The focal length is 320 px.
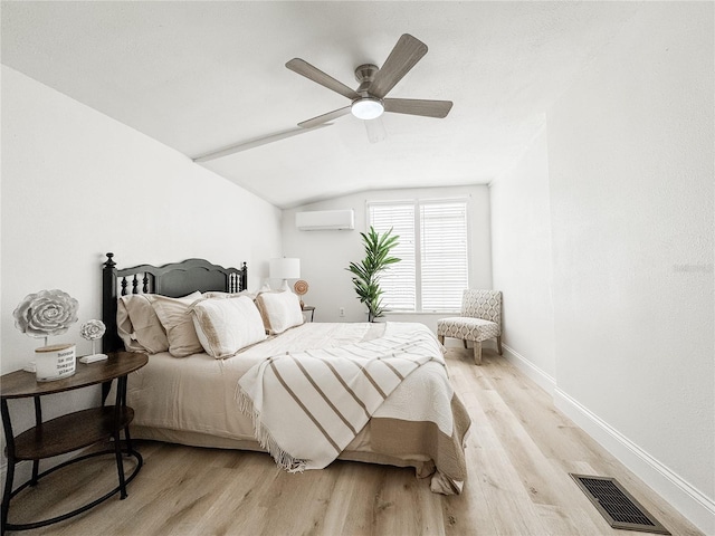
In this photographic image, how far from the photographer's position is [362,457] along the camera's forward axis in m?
1.90

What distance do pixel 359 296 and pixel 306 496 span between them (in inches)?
139

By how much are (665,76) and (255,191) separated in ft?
13.1

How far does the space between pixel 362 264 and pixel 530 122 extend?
282 cm

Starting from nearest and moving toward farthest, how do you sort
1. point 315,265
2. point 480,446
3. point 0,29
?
1. point 0,29
2. point 480,446
3. point 315,265

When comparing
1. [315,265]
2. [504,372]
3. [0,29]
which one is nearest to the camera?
[0,29]

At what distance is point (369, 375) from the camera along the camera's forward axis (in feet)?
6.13

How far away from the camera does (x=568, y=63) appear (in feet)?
7.05

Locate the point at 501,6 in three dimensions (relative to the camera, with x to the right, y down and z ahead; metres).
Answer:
(0.74, -1.35, 1.65)

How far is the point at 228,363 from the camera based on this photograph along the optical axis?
6.75 feet

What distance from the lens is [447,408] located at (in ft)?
5.70

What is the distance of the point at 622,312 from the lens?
6.30 ft

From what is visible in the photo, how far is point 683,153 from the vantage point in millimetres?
1498

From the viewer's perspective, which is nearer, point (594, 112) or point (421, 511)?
point (421, 511)

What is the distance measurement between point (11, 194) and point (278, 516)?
218 cm

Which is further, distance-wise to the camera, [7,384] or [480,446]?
[480,446]

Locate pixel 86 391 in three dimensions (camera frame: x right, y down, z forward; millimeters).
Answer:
(-1806, 823, 2145)

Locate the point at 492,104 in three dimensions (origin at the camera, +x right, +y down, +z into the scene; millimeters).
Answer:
(1107, -1346, 2646)

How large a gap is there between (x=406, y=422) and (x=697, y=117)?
2000 millimetres

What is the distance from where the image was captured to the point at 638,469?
5.81 ft

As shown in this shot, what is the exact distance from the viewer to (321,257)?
525 centimetres

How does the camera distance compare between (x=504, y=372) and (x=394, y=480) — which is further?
(x=504, y=372)

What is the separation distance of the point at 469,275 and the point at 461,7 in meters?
3.80
